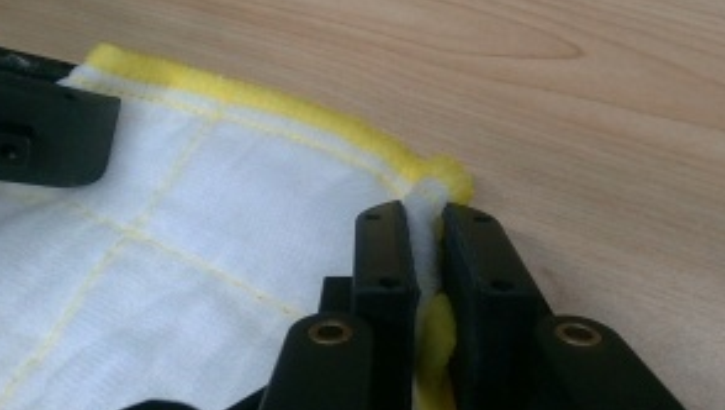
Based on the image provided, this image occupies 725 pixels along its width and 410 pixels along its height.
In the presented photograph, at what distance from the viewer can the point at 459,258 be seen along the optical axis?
8.3 cm

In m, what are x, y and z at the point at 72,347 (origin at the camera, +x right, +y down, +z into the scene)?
(-0.052, 0.025, 0.095)

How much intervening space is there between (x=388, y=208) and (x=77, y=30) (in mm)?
134

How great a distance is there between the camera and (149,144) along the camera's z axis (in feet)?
0.39

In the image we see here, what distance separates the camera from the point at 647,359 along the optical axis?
99mm

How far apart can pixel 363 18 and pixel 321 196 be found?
73mm

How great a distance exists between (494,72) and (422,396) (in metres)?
0.09

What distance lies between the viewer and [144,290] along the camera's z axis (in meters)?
0.10

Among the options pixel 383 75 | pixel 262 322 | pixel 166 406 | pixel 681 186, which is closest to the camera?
pixel 166 406

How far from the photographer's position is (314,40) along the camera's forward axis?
0.501ft

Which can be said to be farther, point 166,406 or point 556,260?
point 556,260

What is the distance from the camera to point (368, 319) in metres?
0.07

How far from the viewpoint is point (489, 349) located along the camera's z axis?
0.07 m

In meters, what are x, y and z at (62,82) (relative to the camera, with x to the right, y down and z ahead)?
(-0.064, -0.026, 0.115)

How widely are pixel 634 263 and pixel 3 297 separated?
0.13 m

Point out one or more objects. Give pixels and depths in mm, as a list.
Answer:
- cloth (154,265): 101 mm

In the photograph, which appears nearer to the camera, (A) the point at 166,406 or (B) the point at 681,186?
(A) the point at 166,406

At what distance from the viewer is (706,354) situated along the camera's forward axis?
9.7 cm
